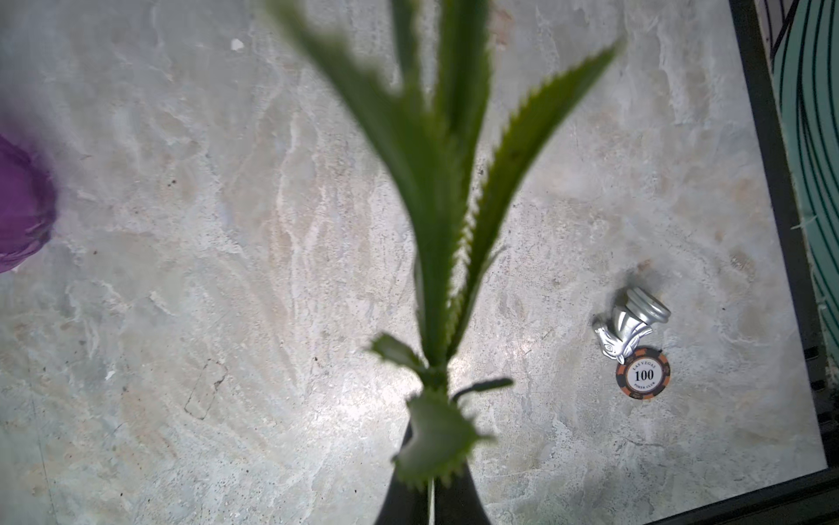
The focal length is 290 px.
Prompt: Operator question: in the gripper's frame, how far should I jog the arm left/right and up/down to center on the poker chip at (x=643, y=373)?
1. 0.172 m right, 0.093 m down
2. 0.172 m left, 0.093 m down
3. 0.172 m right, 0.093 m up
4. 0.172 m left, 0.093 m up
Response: 1

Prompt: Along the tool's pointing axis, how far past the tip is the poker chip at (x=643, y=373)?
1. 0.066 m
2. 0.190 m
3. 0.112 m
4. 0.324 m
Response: 3

